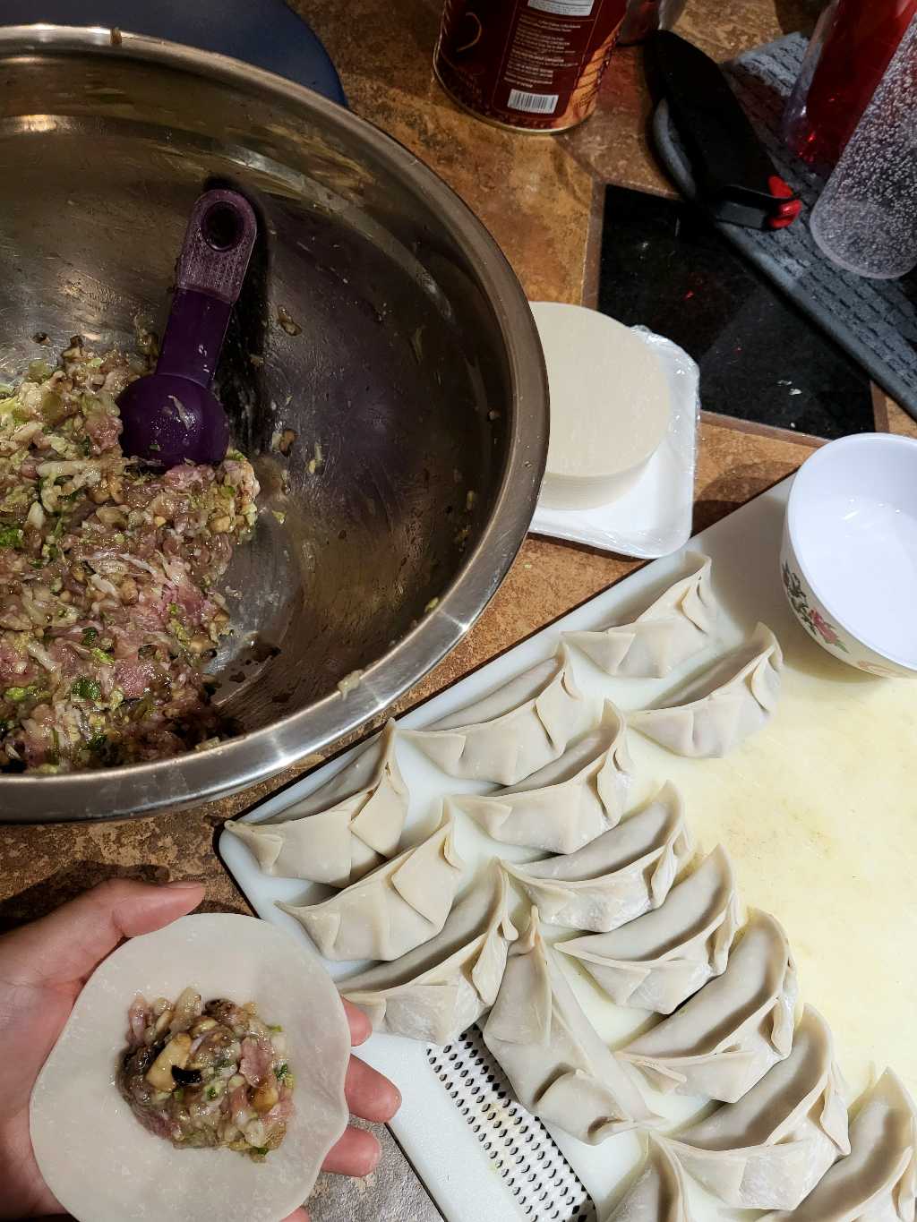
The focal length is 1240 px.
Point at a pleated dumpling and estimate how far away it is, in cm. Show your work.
Location: (558, 1048)
Endpoints: (506, 961), (609, 1137)
Apparent span = √((609 − 506)² + (1137 − 961)²) = 204 px
Physical span ≈ 7.1 cm
Distance = focal length × physical span / apparent span = 1240 × 7.1 / 204 = 43.2 cm
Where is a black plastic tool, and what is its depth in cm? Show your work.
Location: (720, 138)
Endpoints: (659, 33), (774, 228)
Apparent span = √((774 − 659)² + (228 − 33)²) = 226 px
Physical span ≈ 11.4 cm
Distance = focal length × physical span / apparent span = 1240 × 11.4 / 226 = 62.5 cm
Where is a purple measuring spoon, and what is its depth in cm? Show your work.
Location: (193, 342)
Endpoints: (161, 467), (230, 191)
Apparent span = √((230 − 161)² + (467 − 191)²) = 284 px
Physical span ≈ 10.7 cm
Distance = focal length × physical span / apparent span = 1240 × 10.7 / 284 = 46.7 cm
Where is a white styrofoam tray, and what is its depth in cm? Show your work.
Location: (656, 485)
Endpoints: (610, 549), (696, 365)
Apparent span = √((696 − 610)² + (549 − 365)²) = 203 px
Physical span ≈ 8.7 cm
Distance = focal length × physical span / apparent span = 1240 × 8.7 / 203 = 53.1 cm
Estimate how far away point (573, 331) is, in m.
0.533
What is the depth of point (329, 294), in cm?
47.1
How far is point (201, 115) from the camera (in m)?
0.441
